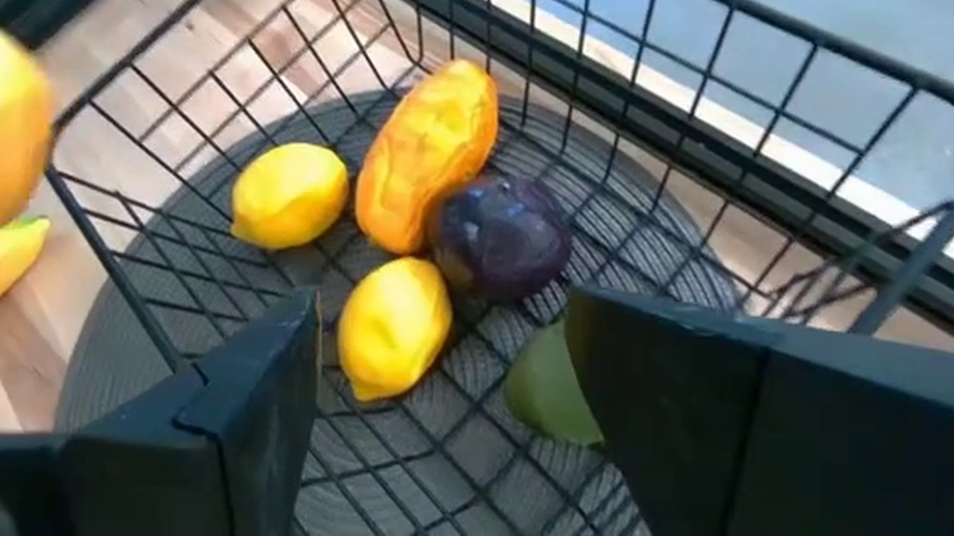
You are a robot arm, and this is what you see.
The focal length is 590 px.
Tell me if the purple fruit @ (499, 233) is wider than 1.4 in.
yes
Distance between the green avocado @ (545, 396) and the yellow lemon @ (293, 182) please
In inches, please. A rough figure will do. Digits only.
7
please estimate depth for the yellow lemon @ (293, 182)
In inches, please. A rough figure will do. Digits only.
13
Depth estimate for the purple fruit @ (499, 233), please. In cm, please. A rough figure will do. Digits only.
26
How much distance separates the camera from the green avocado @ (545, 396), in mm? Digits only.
237
